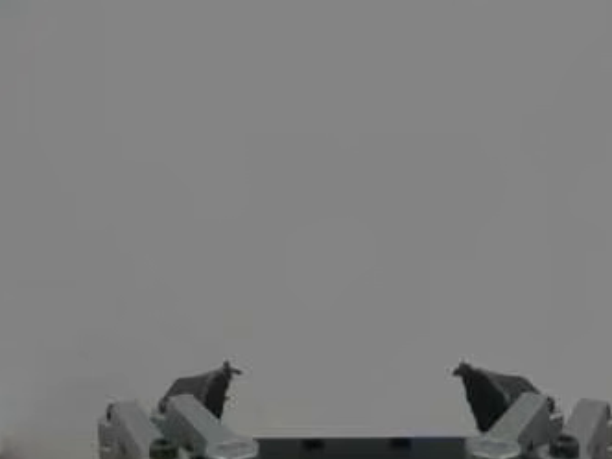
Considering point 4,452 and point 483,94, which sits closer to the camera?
point 483,94

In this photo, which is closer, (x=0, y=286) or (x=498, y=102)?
(x=498, y=102)

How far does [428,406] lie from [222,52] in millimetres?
419

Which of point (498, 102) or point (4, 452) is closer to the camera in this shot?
point (498, 102)

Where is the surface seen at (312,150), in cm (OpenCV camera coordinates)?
(0.7, -7.9, 61.0)

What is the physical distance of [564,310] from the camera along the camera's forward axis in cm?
60.7

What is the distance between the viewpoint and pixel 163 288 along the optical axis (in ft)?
2.106

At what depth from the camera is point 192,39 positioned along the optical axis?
0.609 m

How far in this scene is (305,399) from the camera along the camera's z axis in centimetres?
64.3

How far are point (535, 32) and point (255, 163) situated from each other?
0.983 feet

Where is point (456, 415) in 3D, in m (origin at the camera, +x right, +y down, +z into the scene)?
(0.157, 0.195, 0.628)

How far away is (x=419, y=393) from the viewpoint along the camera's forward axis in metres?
0.630

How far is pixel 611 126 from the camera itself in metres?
0.582

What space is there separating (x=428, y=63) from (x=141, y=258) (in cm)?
35.4

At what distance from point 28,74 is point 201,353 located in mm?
340

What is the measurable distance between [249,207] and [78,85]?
215 mm

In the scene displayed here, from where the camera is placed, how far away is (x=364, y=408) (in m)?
0.638

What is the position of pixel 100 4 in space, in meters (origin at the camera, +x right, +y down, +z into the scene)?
(-0.206, -0.226, 0.613)

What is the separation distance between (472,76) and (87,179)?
0.404m

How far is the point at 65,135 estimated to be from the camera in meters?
0.632

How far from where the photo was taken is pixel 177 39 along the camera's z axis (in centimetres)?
61.0
